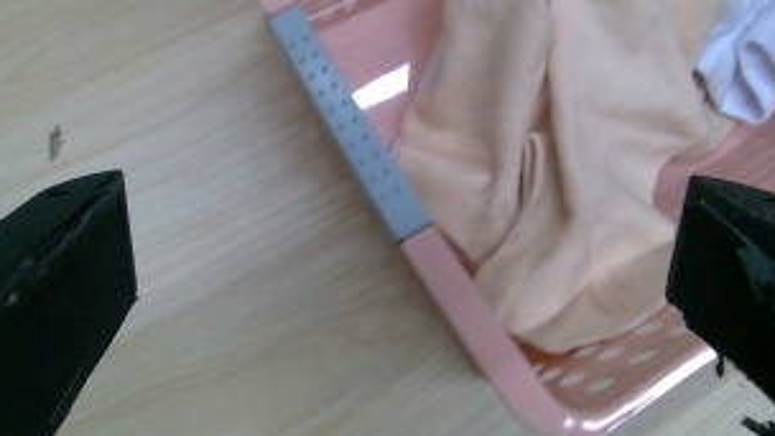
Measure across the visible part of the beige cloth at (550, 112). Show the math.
True size ≈ 13.5 cm
Edges: (421, 87), (716, 145)
Size in pixels = √((716 − 421)² + (145 − 87)²) = 301 px
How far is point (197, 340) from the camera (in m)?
0.22
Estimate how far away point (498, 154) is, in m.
0.21
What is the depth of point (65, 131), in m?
0.24
